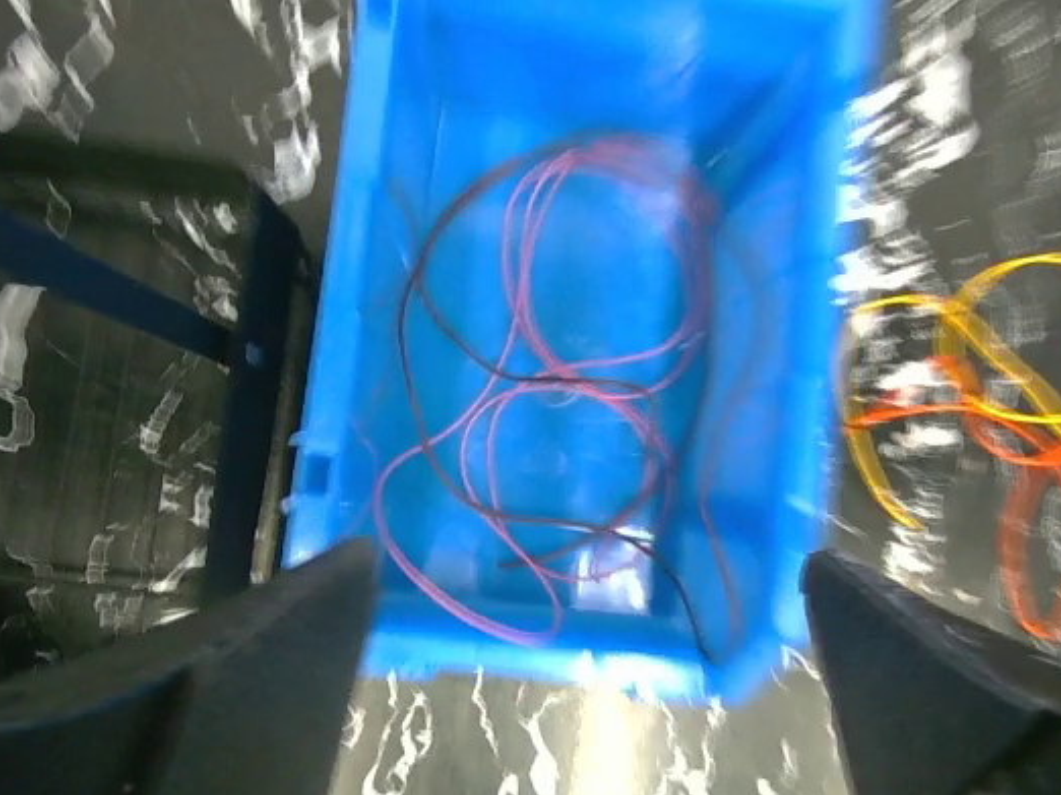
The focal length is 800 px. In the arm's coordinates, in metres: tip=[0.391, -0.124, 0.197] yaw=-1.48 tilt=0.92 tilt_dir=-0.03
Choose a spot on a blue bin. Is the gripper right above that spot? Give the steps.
Blue bin: pixel (732, 68)
Spot straight below the gripper: (531, 527)
Error right in the picture ≈ 0.064 m
Error up in the picture ≈ 0.163 m
Picture right, in the arm's axes = (cos(yaw), sin(yaw)) = (cos(-1.48), sin(-1.48)) = (0.091, -0.996)
Picture up, in the arm's axes = (-sin(yaw), cos(yaw)) = (0.996, 0.091)
Move = error right × picture right + error up × picture up = 0.064 × (0.091, -0.996) + 0.163 × (0.996, 0.091) = (0.168, -0.049) m
Target = tip + move = (0.391, -0.124) + (0.168, -0.049) = (0.559, -0.173) m
Distance to move = √(0.168² + (-0.049)²) = 0.175 m
Lined up (within 0.02 m)? 0.175 ≥ 0.02, so no
